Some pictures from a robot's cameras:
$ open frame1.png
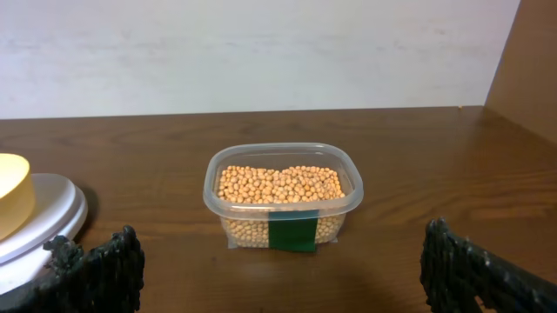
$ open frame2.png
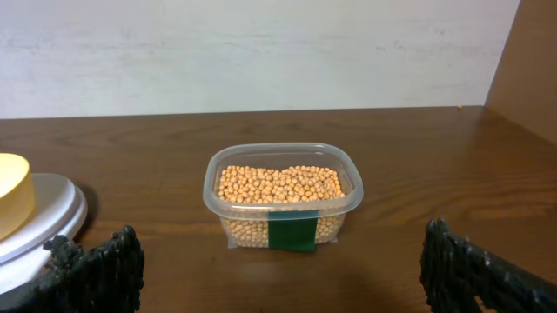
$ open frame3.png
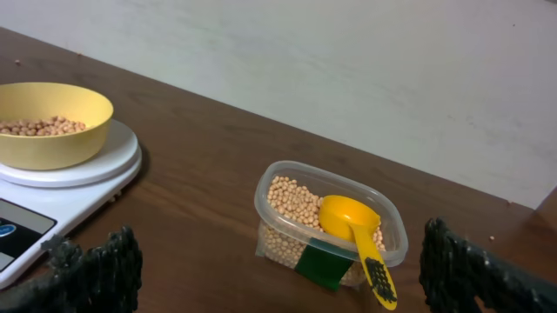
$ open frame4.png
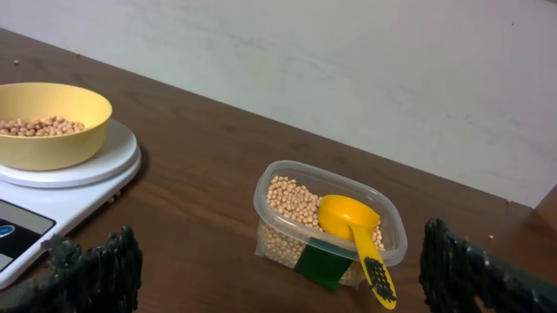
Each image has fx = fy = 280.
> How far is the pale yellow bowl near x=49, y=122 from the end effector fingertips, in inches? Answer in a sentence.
The pale yellow bowl near x=49, y=122 sits 14.0 inches from the gripper's fingertips.
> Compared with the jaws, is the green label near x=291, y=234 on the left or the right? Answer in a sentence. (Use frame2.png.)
Measured against the claw, the green label near x=291, y=234 lies right.
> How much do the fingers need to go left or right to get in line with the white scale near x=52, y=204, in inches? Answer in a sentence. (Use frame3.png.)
The off-center distance of the white scale near x=52, y=204 from the gripper centerline is 8.2 inches to the left.
